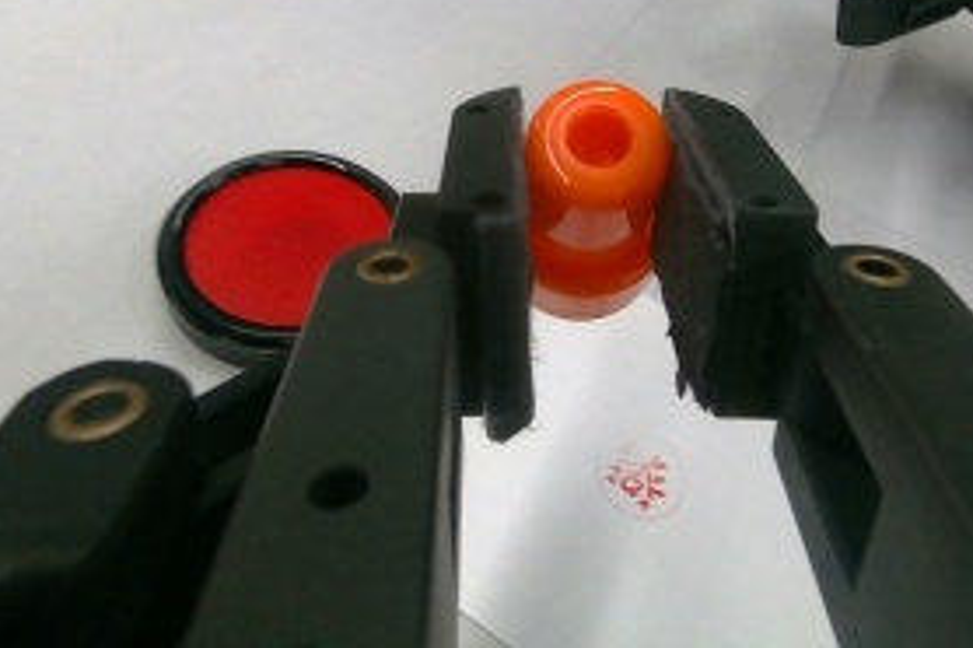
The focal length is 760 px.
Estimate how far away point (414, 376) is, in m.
0.062
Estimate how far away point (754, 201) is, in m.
0.083
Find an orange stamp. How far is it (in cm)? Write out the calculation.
Position in the image: (596, 194)
Endpoints: (598, 82), (598, 316)
Apparent span = 316 - 82 = 234 px
True span: about 3.4 cm
Distance = focal length * true span / apparent span = 760 * 3.4 / 234 = 11.0 cm
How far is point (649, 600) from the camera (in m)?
0.177
